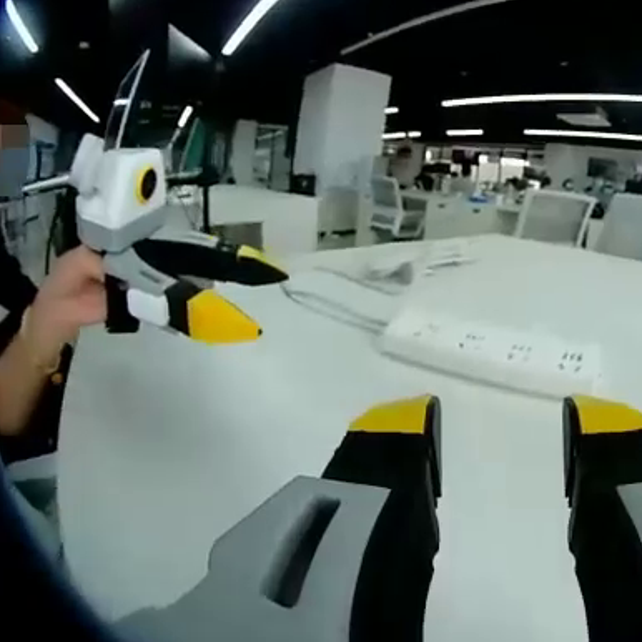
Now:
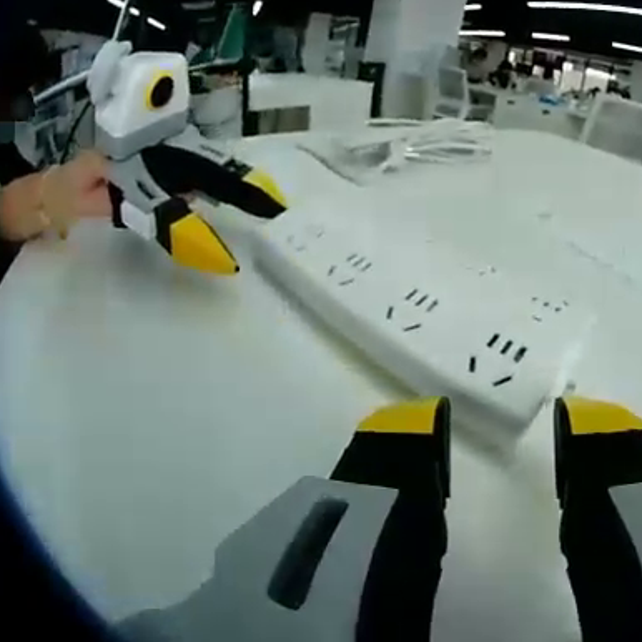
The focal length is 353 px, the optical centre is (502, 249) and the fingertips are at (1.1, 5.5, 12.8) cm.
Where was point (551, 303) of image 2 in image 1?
[570, 353]
